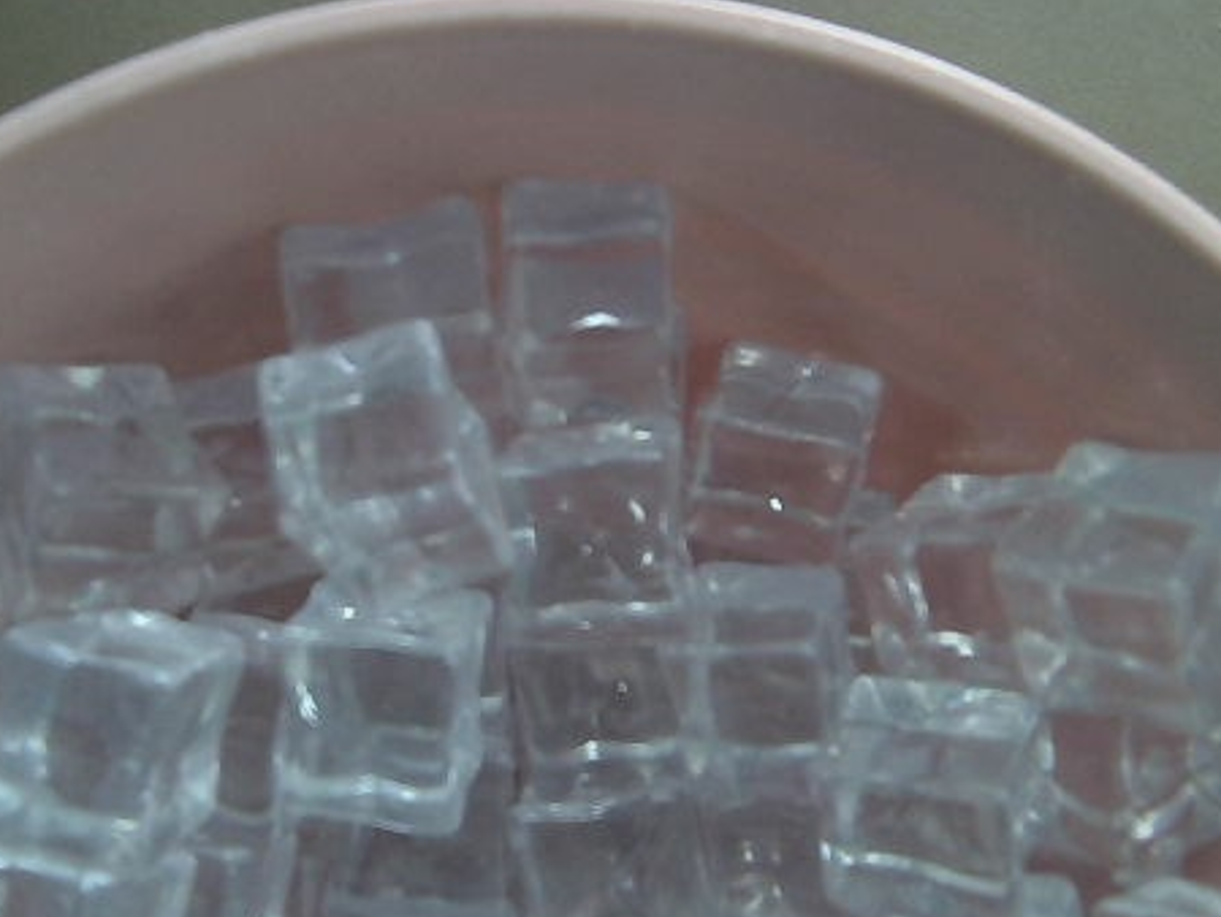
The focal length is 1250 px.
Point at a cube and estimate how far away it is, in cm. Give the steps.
Location: (788, 419)
Edge pixels: (755, 560), (801, 356)
Apparent span = √((801 - 755)² + (560 - 356)²) = 209 px
Physical span ≈ 2.7 cm
Depth = focal length × physical span / apparent span = 1250 × 2.7 / 209 = 16.1 cm
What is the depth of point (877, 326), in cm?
15.9
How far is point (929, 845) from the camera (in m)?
0.15
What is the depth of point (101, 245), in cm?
13.0
